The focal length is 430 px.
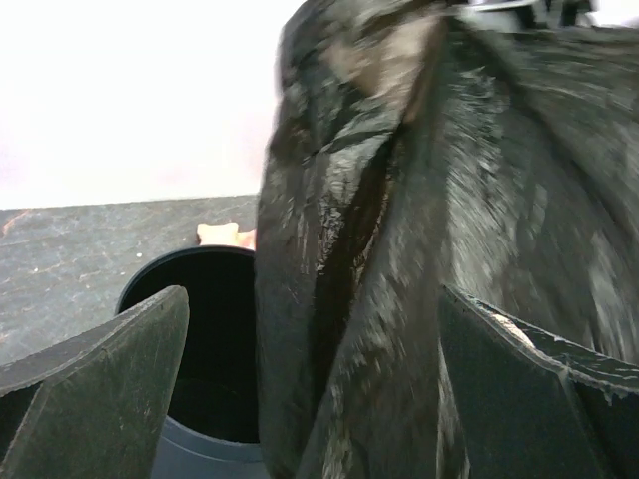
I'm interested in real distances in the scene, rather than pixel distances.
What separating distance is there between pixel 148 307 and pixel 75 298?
0.618 metres

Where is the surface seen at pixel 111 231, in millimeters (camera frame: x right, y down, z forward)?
(-376, -15, 773)

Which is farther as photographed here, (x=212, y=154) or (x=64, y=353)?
(x=212, y=154)

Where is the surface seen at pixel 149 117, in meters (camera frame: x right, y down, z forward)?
(-0.316, -0.226, 0.794)

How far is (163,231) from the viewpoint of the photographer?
82.5cm

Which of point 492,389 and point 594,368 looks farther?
point 492,389

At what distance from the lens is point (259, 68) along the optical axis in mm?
863

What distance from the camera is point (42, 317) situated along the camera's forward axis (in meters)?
0.597

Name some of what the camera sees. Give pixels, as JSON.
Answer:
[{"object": "navy bin", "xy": [186, 454]}, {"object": "bag", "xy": [311, 299]}]

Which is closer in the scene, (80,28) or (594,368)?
(594,368)

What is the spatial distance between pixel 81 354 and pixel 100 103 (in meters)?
0.764

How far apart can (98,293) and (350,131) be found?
596 millimetres

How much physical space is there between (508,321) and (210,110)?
84.7 cm

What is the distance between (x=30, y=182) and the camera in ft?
2.437

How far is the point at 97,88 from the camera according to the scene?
710mm

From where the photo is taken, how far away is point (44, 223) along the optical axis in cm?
72.7

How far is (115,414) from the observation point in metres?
0.094

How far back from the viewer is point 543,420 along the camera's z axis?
0.079 m
